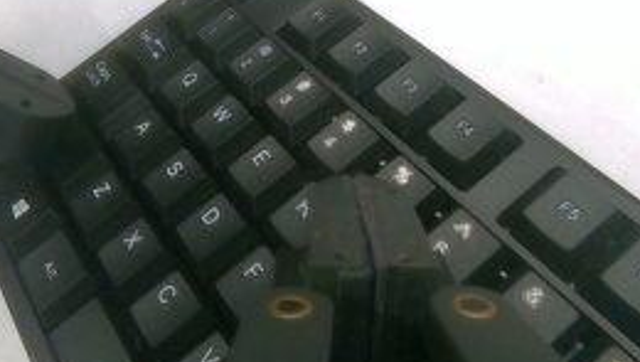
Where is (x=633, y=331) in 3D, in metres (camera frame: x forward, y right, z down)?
(0.101, 0.059, 0.028)

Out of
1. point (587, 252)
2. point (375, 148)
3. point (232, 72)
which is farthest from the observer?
point (232, 72)

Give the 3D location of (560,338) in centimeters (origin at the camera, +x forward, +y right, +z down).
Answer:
(10.1, 4.5, 2.9)

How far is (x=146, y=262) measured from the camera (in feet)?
0.421

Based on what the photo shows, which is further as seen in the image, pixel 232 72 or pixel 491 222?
pixel 232 72

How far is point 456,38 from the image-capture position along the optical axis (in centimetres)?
16.9

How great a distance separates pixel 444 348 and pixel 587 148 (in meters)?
0.102

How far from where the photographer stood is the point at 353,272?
7.2 centimetres

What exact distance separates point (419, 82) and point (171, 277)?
0.252ft

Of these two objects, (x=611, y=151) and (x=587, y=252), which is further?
(x=611, y=151)

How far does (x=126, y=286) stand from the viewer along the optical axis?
4.97 inches

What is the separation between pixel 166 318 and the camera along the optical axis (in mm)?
120

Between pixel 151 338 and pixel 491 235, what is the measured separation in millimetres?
78

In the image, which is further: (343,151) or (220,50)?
(220,50)

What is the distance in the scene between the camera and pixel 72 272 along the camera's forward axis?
0.432 ft

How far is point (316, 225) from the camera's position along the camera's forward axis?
0.082m

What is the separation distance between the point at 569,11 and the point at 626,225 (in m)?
0.085

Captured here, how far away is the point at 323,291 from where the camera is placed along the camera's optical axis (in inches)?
2.85

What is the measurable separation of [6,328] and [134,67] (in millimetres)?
84

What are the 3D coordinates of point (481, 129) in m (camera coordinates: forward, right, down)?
(0.125, 0.037, -0.012)

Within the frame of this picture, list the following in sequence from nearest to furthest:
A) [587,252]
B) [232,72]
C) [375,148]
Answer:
[587,252], [375,148], [232,72]

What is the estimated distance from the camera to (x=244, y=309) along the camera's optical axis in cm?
11.6
